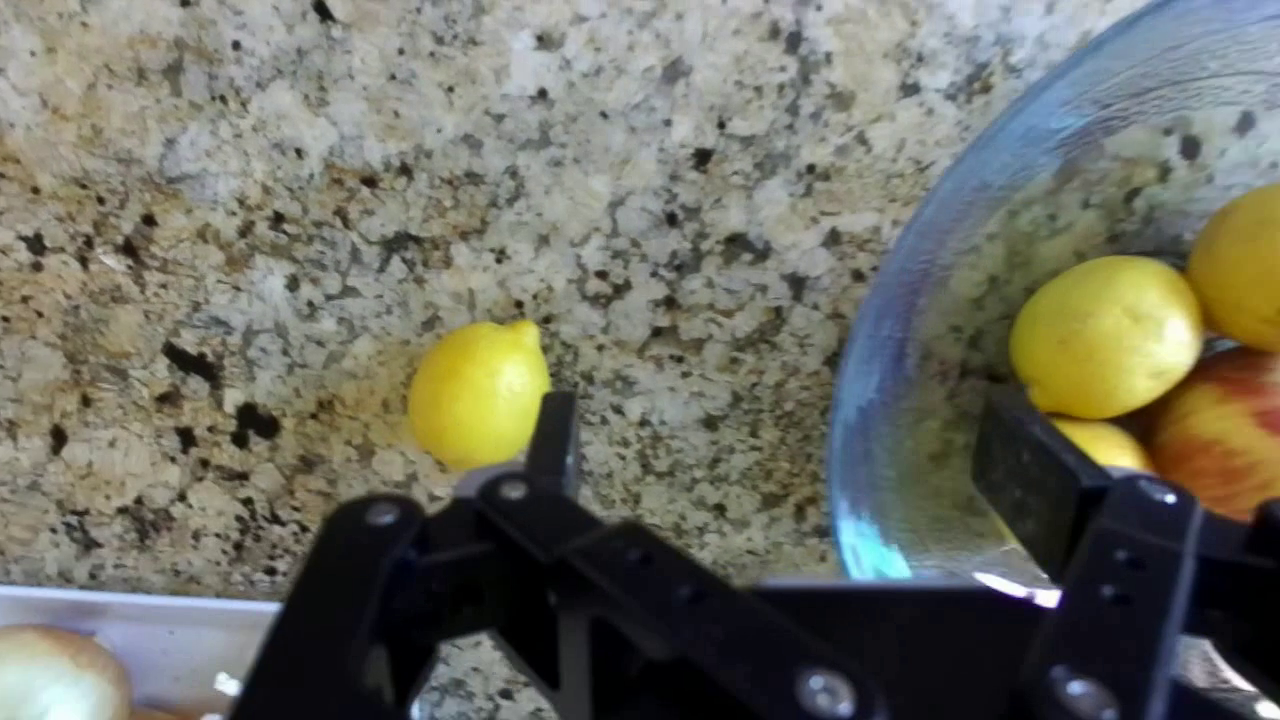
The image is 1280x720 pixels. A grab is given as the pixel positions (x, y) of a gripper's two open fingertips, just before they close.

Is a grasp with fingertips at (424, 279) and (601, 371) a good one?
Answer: No

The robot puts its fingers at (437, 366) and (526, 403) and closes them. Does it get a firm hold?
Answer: No

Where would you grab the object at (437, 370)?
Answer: [[404, 356], [559, 412]]

